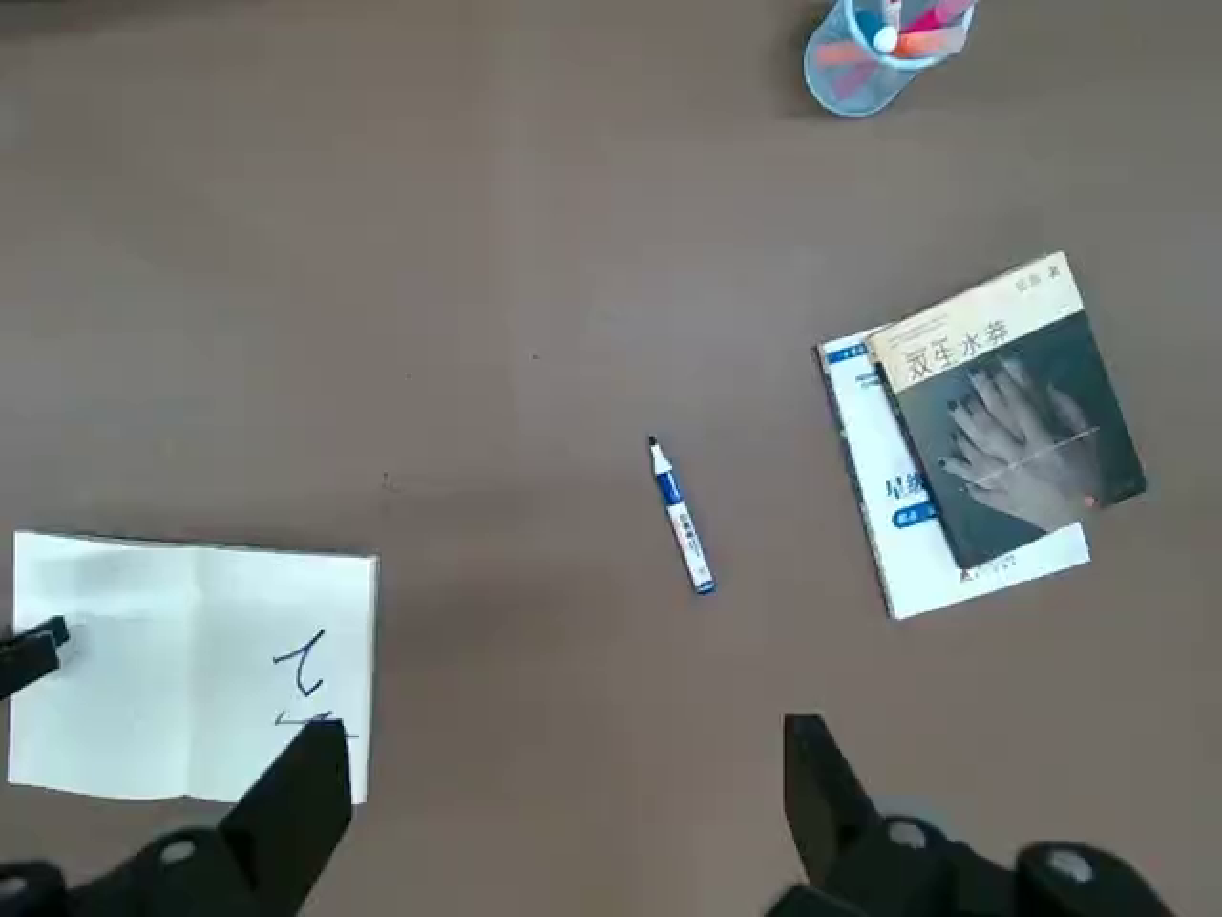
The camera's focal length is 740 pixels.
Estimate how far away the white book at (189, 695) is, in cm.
62.0
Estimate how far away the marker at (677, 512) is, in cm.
61.0
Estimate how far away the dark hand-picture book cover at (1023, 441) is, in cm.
60.8
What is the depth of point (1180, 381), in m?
0.62
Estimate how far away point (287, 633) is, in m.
0.60
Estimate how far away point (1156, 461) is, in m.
0.62
